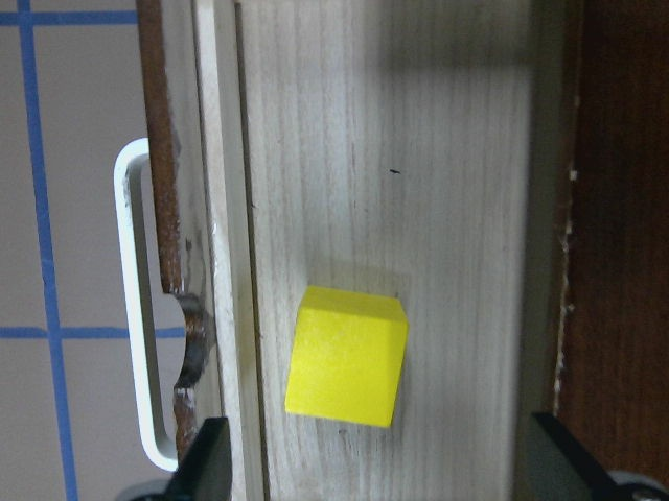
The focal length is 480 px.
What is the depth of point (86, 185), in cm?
37.1
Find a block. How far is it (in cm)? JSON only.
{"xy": [349, 343], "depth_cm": 21.0}
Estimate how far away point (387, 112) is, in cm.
24.3
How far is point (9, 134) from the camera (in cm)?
36.5
